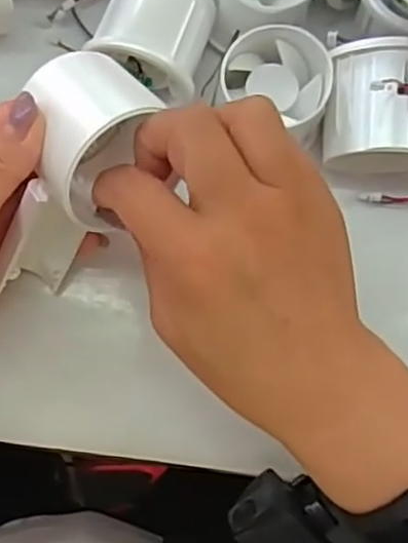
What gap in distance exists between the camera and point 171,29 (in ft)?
1.039

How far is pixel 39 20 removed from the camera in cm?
36.1

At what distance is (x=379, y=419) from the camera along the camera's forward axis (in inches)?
9.79

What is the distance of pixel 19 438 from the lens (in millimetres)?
338

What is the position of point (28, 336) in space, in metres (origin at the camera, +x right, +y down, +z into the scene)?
(-0.091, 0.033, 0.342)

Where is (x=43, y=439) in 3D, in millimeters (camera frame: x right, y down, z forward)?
(-82, 86, 341)

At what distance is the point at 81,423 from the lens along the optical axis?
346 mm

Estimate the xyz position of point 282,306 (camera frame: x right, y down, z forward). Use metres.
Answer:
(0.026, 0.012, 0.241)

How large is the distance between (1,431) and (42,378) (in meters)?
0.033

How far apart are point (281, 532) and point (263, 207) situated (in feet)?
0.433

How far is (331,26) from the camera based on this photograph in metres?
0.370

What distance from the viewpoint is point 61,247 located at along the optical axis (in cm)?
32.2

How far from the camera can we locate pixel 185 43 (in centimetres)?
31.9

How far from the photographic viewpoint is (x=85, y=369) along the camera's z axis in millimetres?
347
